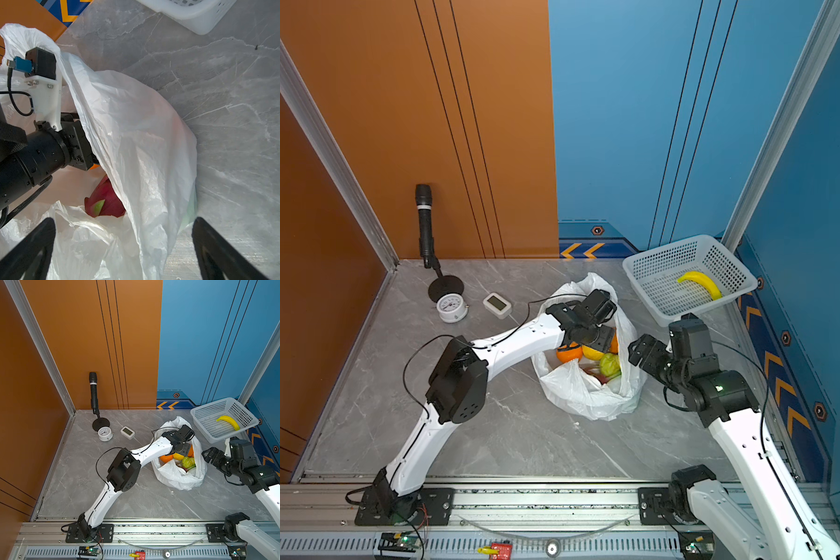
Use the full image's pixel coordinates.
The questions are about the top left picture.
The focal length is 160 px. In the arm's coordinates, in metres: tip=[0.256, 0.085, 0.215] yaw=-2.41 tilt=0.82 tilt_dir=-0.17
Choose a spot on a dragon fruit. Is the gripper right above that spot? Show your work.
Dragon fruit: at (106, 201)
Going straight down, the gripper lands at: (163, 198)
Offset right in the image: about -0.108 m
Offset up in the image: about -0.024 m
Image right, in the arm's axes = (cos(yaw), sin(yaw)) = (cos(-2.41), sin(-2.41)) = (-0.744, -0.668)
Image up, in the arm's axes = (-sin(yaw), cos(yaw)) = (0.668, -0.744)
Move = offset right * image right + offset up * image up = -0.108 * (-0.744, -0.668) + (-0.024) * (0.668, -0.744) = (0.064, 0.090) m
New position = tip + move = (0.256, 0.085) + (0.064, 0.090) = (0.320, 0.175) m
Distance to move = sqrt(0.064^2 + 0.090^2) = 0.110 m
Lined up (within 0.02 m)? 0.110 >= 0.02, so no
